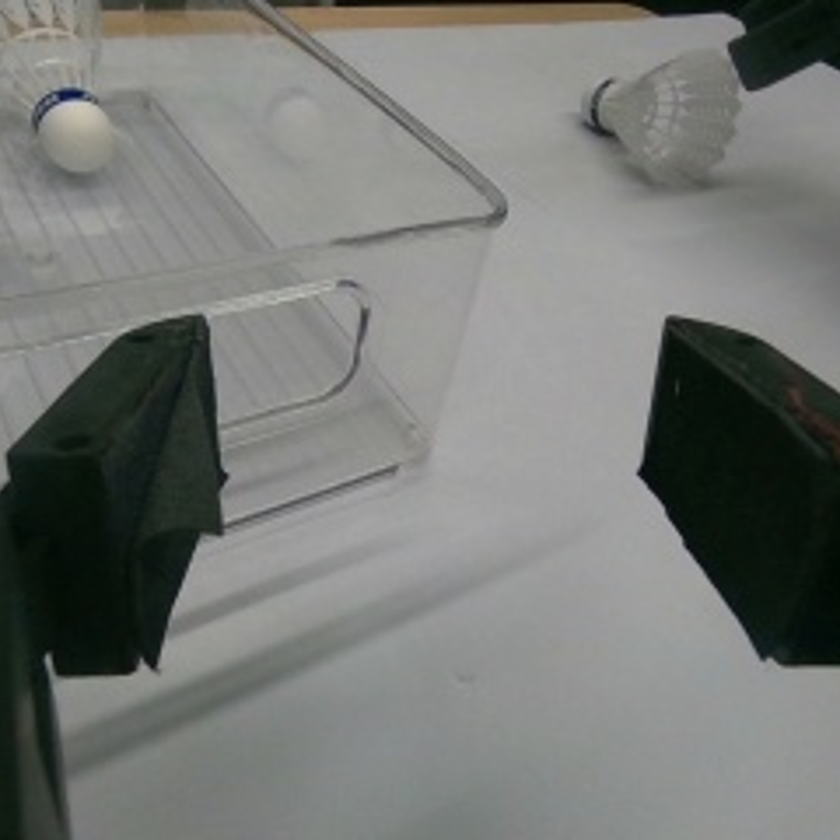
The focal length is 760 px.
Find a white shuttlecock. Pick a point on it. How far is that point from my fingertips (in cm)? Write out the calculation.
Where the fingertips would meet: pixel (433, 388), depth ≈ 10.8 cm
White shuttlecock: pixel (663, 113), depth ≈ 36.9 cm
Ahead = object depth - fingertip depth = 36.9 - 10.8 = 26.1 cm
Right of the fingertips ≈ 12.4 cm
Down from the fingertips ≈ -14.5 cm
Straight-line distance = √(ahead² + right² + down²) = √(26.1² + 12.4² + (-14.5)²) = 32.3 cm
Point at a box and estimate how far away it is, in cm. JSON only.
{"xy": [281, 215], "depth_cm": 28.5}
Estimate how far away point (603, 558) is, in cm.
19.9
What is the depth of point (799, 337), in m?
0.298
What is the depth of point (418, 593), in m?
0.181
